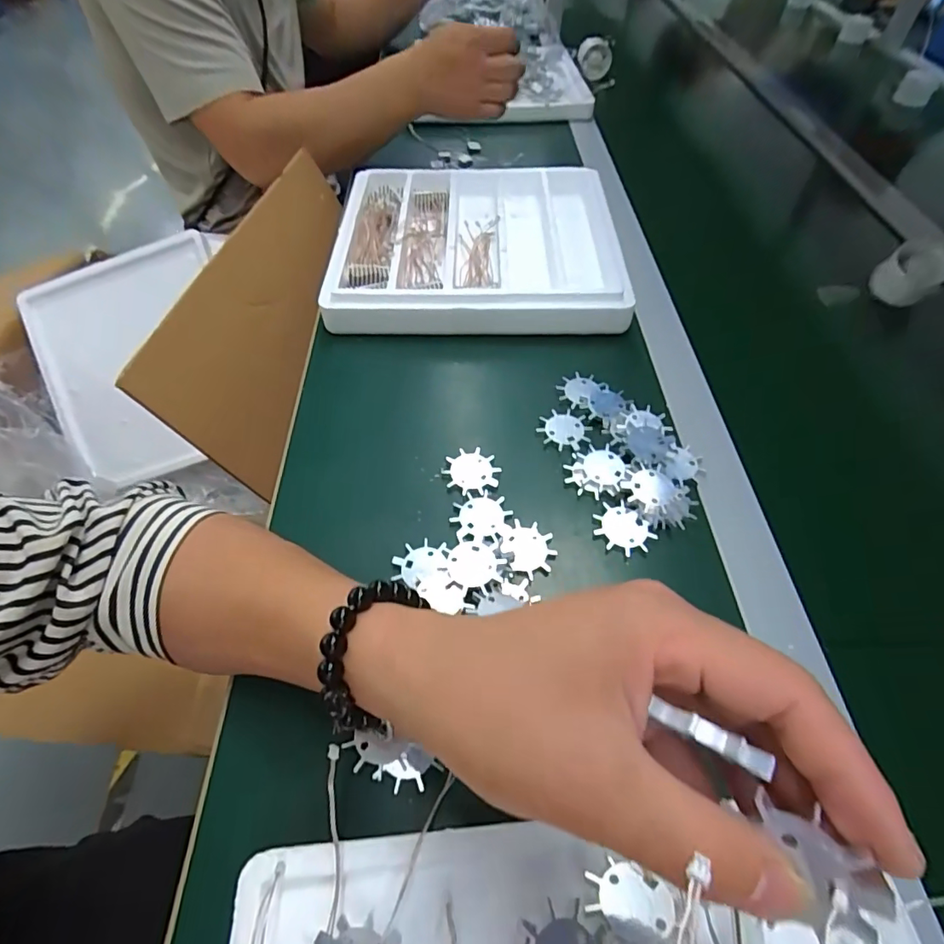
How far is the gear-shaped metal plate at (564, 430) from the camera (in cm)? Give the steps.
Edges: (536, 429), (586, 429)
Actual span ≈ 3.8 cm
Apparent span = 586 − 536 = 50 px
Focal length ≈ 510 px
Depth = focal length × actual span ÷ apparent span = 510 × 3.8 ÷ 50 = 38.8 cm
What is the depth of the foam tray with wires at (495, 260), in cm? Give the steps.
Edges: (317, 300), (634, 300)
Actual span ≈ 31.8 cm
Apparent span = 634 − 317 = 317 px
Depth = focal length × actual span ÷ apparent span = 510 × 31.8 ÷ 317 = 51.2 cm
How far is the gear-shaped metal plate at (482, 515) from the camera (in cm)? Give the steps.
Edges: (453, 516), (511, 516)
Actual span ≈ 3.8 cm
Apparent span = 511 − 453 = 58 px
Depth = focal length × actual span ÷ apparent span = 510 × 3.8 ÷ 58 = 33.4 cm
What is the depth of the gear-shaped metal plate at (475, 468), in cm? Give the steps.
Edges: (442, 470), (501, 470)
Actual span ≈ 4.1 cm
Apparent span = 501 − 442 = 59 px
Depth = focal length × actual span ÷ apparent span = 510 × 4.1 ÷ 59 = 35.4 cm
